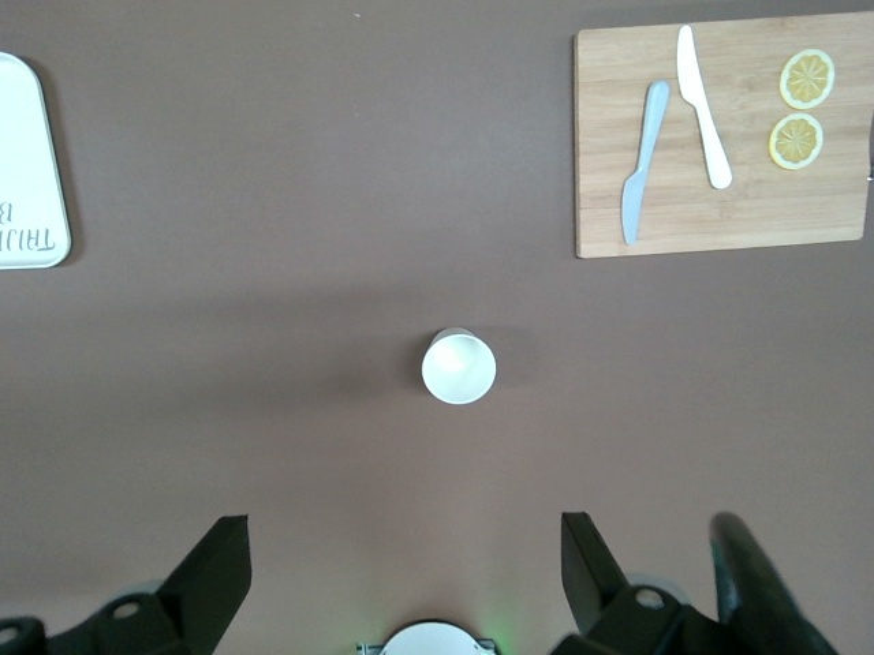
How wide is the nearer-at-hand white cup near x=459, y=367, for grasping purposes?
7.7 centimetres
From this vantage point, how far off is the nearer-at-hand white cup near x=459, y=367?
58.6 centimetres
